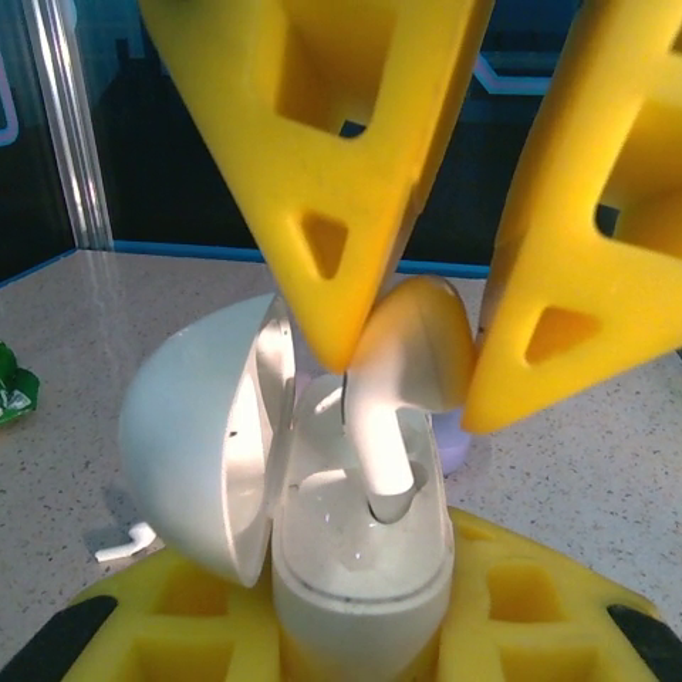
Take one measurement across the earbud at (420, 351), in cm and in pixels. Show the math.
Physical span ≈ 2.3 cm
Endpoints: (364, 472), (451, 285)
Span in the image = sqrt((451 - 364)^2 + (472 - 285)^2) = 206 px
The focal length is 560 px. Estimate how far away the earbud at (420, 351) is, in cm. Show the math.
Depth = focal length * physical span / span in the image = 560 * 2.3 / 206 = 6.3 cm
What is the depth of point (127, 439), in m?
0.06
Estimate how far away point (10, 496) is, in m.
0.32
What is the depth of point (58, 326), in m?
0.53
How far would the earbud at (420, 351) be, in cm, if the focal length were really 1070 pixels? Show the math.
Depth = focal length * physical span / span in the image = 1070 * 2.3 / 206 = 11.9 cm
